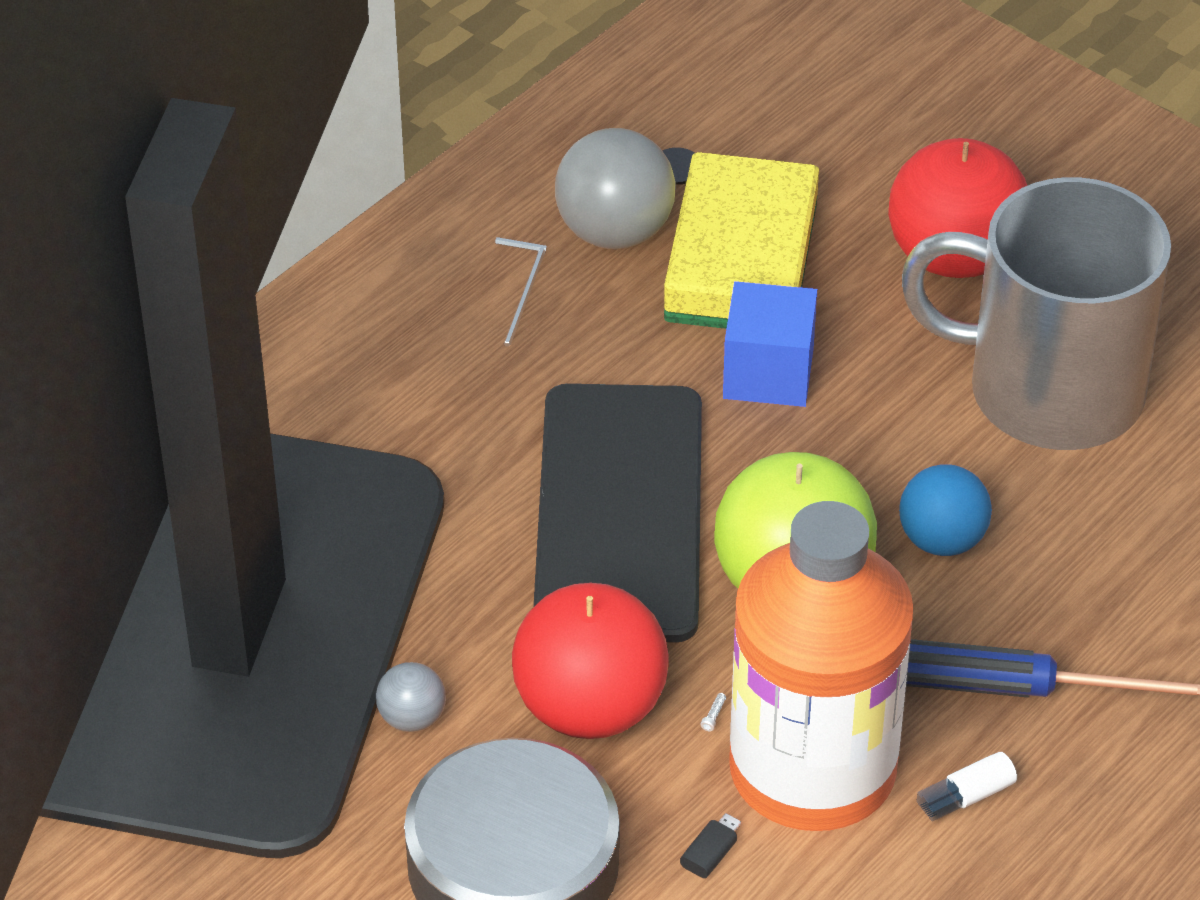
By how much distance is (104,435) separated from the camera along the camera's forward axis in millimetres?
1272

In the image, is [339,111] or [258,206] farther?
[339,111]

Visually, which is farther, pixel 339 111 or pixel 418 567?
pixel 339 111

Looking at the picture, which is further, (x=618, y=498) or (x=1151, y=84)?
(x=1151, y=84)

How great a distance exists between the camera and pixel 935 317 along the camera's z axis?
1.552 meters

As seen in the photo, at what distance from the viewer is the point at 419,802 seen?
1.363 meters

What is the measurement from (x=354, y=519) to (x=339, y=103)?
0.680 meters

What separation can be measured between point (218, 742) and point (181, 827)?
45 millimetres

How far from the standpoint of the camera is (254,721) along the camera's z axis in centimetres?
142.3

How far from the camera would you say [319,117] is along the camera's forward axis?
1.510 meters

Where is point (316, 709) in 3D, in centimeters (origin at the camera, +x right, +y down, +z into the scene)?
(-11.8, 10.8, 142.7)

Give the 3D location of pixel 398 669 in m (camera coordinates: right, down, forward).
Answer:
(-0.083, 0.091, 1.419)

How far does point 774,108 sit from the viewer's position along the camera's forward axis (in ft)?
5.558

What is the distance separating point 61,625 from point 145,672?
0.186 meters

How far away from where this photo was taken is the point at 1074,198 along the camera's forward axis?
5.017 ft

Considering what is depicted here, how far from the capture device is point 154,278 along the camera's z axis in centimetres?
127.2

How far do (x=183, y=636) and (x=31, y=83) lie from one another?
1.254 ft
